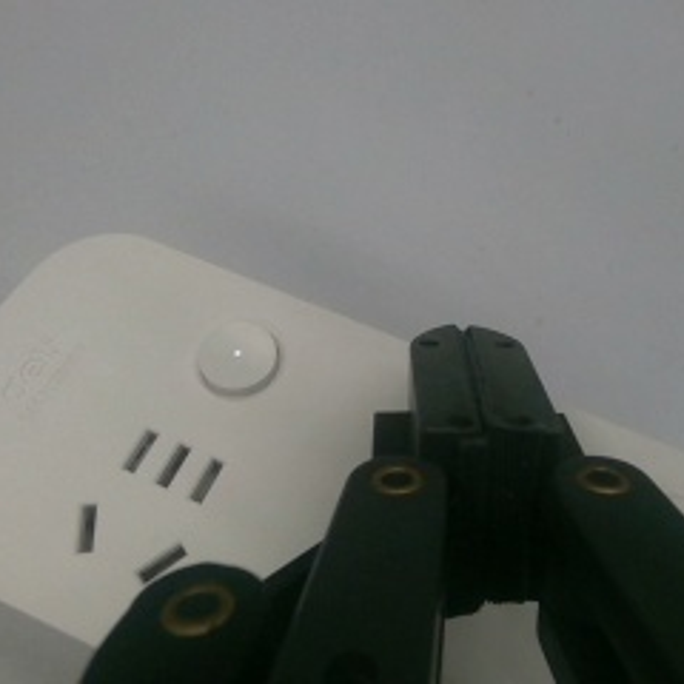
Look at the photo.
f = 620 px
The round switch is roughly 14 mm across.
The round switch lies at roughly 110 mm from the camera.
